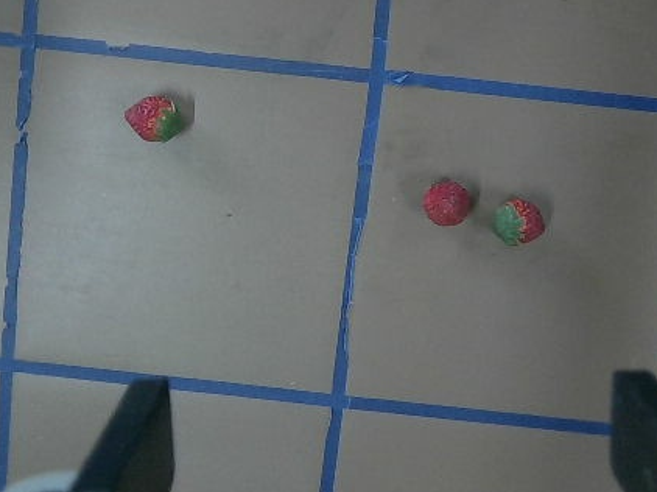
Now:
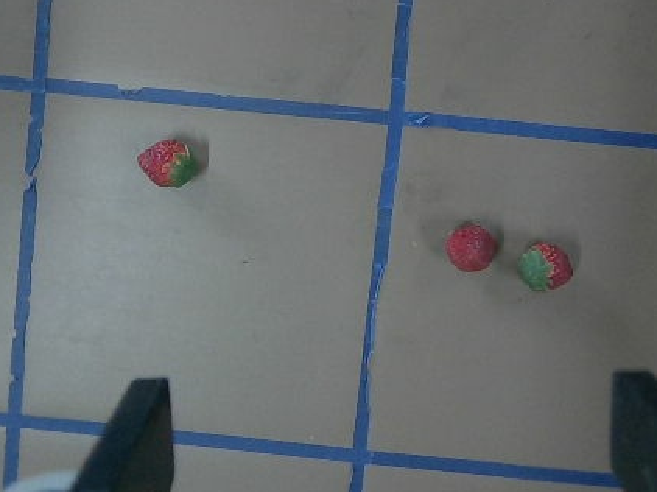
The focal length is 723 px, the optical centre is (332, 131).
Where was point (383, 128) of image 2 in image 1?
[365, 86]
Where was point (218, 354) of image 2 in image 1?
[203, 303]
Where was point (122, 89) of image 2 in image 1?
[109, 46]
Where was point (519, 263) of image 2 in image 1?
[493, 218]
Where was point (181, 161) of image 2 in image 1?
[167, 116]
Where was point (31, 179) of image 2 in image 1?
[22, 133]
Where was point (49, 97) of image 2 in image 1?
[38, 53]
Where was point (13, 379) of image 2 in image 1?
[5, 325]
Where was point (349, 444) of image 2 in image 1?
[328, 390]
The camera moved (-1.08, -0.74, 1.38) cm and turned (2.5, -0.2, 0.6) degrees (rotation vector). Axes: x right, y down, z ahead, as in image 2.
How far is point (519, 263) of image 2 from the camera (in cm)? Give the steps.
Same point in image 1: (493, 218)
Lens distortion: small
Without the rotation = (493, 218) rotated by (-2.5, 0.2, -0.6) degrees = (498, 249)
Shift in x = 498 - 519 = -21 px
Pixels from centre = 498 - 332 = 166 px
Depth = (focal length * move right - pixels from centre * move ahead) / shift = (723 * (-1.08) - 166 * 1.38) / (-21) = (-780.84 - 229.08) / (-21) = -1009.92 / (-21) = 48.1 cm
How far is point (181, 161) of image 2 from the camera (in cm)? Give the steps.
Same point in image 1: (167, 116)
Lens distortion: small
Without the rotation = (167, 116) rotated by (-2.5, 0.2, -0.6) degrees = (170, 149)
Shift in y = 149 - 161 = -12 px
Pixels from centre = 149 - 131 = 18 px
Depth = (focal length * move down - pixels from centre * move ahead) / shift = (723 * (-0.74) - 18 * 1.38) / (-12) = (-535.02 - 24.84) / (-12) = -559.86 / (-12) = 46.7 cm
